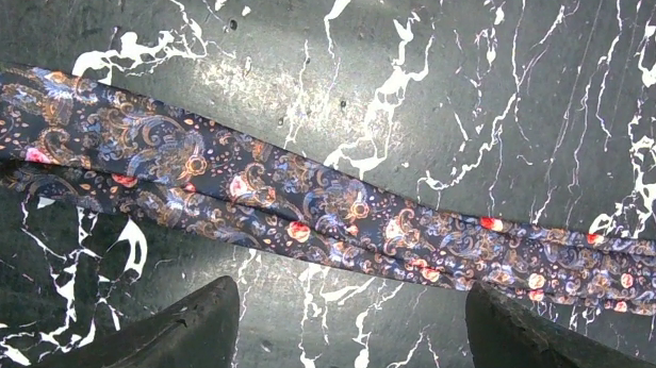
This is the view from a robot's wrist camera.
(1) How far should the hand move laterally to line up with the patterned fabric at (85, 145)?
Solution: left: 10.1cm
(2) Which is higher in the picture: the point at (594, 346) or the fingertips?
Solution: the fingertips
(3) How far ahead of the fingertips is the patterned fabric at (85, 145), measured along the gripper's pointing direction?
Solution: ~5.6cm
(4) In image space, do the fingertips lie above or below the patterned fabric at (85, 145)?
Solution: below
